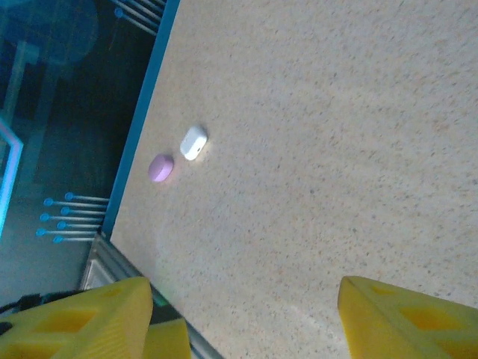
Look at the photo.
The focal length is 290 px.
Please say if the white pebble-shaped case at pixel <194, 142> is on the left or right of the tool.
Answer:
Left, judging by the image.
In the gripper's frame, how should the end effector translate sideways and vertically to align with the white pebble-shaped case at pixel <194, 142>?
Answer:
Move the gripper 0.083 m to the left and 0.092 m down.
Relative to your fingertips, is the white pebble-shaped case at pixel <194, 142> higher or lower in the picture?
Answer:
The white pebble-shaped case at pixel <194, 142> is higher in the picture.
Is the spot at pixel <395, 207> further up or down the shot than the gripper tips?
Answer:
In the shot, the spot at pixel <395, 207> appears further up.
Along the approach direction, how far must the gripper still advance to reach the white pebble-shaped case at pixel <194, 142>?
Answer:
Close to 0.424 m.
